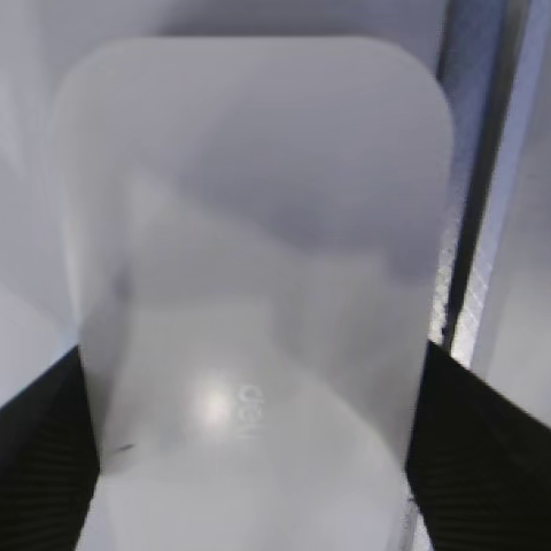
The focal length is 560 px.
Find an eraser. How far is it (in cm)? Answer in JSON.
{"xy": [254, 265], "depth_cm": 9.1}
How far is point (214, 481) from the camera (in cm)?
10.7
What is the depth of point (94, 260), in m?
0.091
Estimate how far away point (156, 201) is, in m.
0.088
